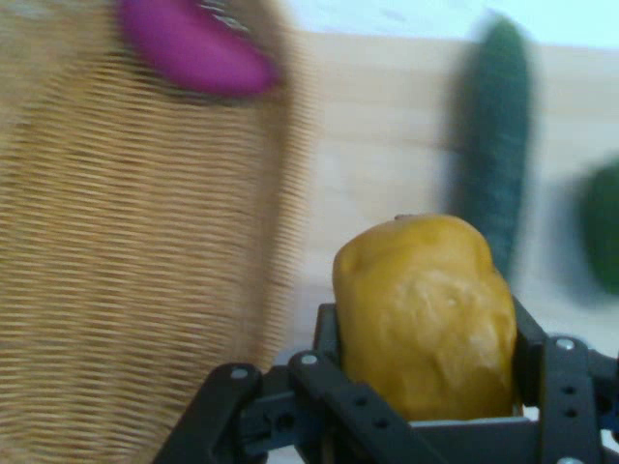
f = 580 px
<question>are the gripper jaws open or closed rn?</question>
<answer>closed around an object</answer>
<question>What's the depth of the yellow lumpy potato at (425, 313) in this frame in inches? Roughly is fine. Use a full sentence.</question>
<answer>Relative to the camera, the yellow lumpy potato at (425, 313) sits at a depth of 6 inches.</answer>
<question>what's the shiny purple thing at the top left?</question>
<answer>It looks like a purple eggplant, possibly a toy one.</answer>
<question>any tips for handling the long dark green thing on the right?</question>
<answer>grip gently across its middle</answer>
<question>I'd like the distance from the camera to the basket at (125, 270). Measure in inches. Roughly is fine. Use a full sentence.</question>
<answer>Relative to the camera, the basket at (125, 270) sits at a depth of 14 inches.</answer>
